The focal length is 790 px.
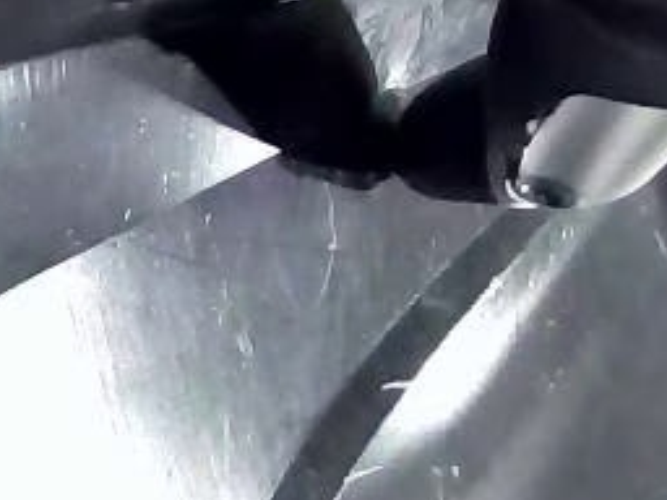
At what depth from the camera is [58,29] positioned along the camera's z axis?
73mm

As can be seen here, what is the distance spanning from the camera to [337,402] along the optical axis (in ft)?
0.360

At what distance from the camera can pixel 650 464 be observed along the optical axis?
0.181 metres

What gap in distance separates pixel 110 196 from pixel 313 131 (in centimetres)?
2.8

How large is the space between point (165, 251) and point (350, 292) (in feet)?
0.106

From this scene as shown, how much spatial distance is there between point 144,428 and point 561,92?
0.055m

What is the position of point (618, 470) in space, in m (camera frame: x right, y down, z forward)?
(0.055, 0.043, 0.173)

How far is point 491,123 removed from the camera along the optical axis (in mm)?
86

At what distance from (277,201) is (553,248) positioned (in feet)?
0.236

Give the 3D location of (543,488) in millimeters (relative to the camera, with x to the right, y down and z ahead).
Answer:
(36, 42, 152)

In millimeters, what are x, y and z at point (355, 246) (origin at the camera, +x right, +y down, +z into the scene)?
(3, -1, 111)

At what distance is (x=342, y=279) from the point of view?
0.360ft

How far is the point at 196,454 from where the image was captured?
92 mm

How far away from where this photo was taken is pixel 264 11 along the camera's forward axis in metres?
0.092

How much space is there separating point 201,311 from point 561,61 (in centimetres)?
4.7

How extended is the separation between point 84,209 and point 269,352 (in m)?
0.032

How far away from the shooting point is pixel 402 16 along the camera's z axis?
0.102 metres

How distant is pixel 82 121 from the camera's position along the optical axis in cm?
7.8
